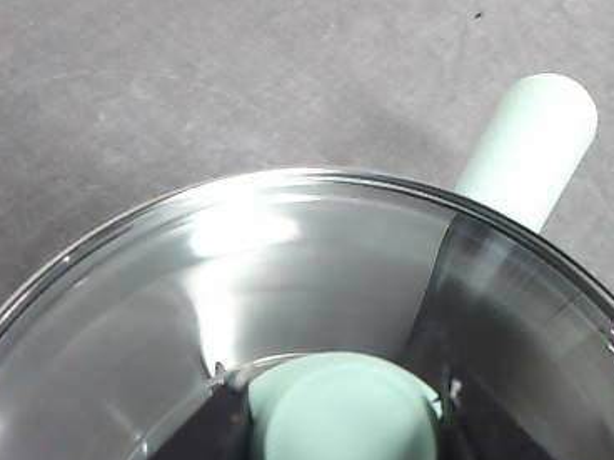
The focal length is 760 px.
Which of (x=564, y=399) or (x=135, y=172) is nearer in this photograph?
(x=564, y=399)

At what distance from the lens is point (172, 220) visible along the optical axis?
0.566 ft

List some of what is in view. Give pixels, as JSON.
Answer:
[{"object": "glass lid", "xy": [135, 345]}]

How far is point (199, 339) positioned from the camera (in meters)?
0.174

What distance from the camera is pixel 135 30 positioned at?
402 mm

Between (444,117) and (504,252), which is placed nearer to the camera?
(504,252)

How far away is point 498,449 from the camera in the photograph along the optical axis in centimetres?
9.3

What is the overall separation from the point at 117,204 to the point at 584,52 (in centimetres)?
26.2

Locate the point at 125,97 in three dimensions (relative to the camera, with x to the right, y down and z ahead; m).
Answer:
(-0.089, -0.066, 0.379)

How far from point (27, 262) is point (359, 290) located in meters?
0.200

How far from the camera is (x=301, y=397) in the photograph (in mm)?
113

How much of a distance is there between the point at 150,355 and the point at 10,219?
7.79 inches

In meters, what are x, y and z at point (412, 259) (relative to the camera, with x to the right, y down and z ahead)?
(0.025, 0.007, 0.179)

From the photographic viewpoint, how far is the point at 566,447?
0.547 ft

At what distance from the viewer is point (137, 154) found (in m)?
0.362

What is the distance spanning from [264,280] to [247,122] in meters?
0.209

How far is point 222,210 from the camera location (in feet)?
0.573

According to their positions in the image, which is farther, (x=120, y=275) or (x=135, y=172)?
(x=135, y=172)
